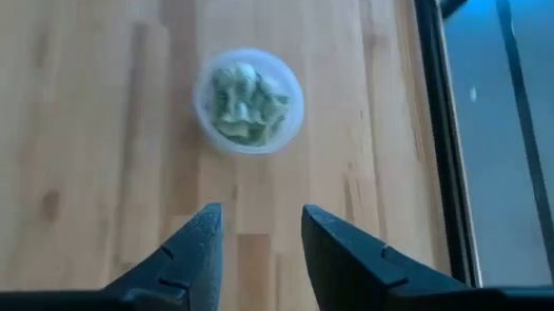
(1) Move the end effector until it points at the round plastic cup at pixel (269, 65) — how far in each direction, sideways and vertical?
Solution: 27 millimeters right and 22 millimeters up, then it's aligned.
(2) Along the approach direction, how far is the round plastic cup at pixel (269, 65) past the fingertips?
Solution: 257 millimeters.
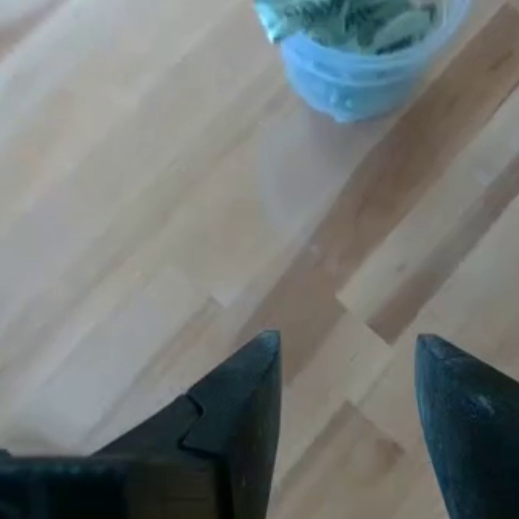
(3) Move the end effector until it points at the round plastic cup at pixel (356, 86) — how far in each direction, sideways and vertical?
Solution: 13 millimeters right and 57 millimeters up, then it's aligned.
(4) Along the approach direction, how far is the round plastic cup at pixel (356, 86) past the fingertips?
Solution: 174 millimeters.
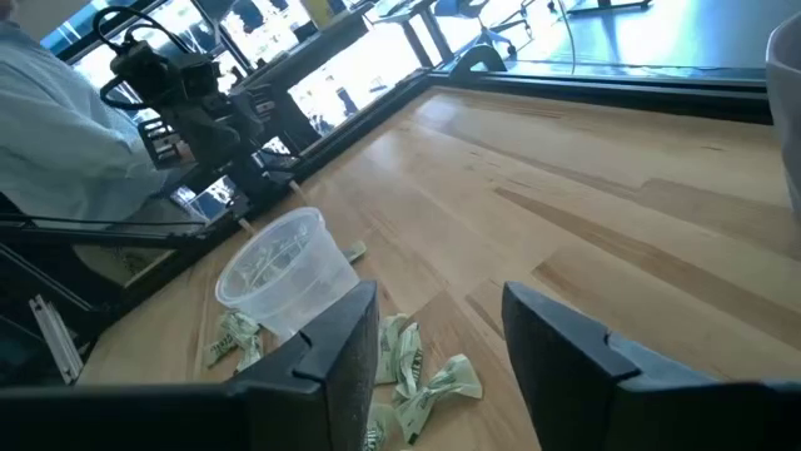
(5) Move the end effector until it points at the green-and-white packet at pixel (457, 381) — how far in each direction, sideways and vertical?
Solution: 21 millimeters right and 114 millimeters down, then it's aligned.
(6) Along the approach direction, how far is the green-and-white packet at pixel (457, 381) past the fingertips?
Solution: 96 millimeters.
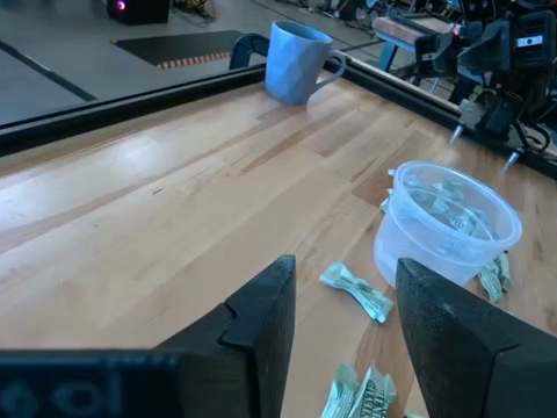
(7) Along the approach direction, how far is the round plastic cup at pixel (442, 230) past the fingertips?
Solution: 166 millimeters.
